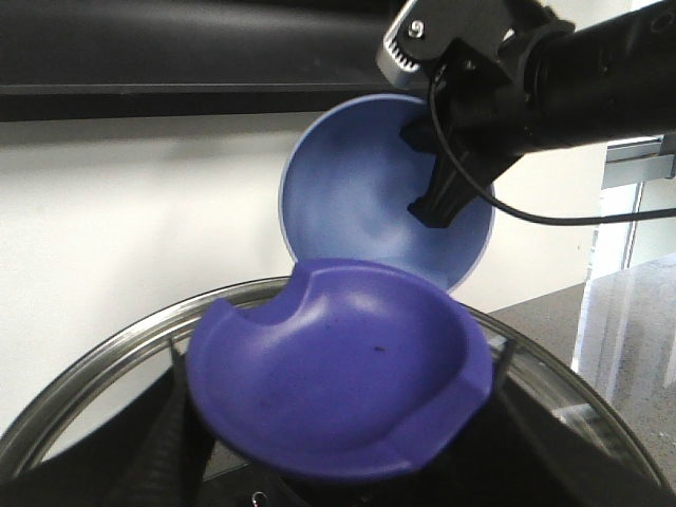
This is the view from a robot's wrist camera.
What depth would a depth sensor at the camera report for point (7,477)? Answer: 6.0cm
depth from camera for point (380,398) Answer: 10.0cm
Point (257,340) vs point (499,186): is the first one farther from the camera? Answer: no
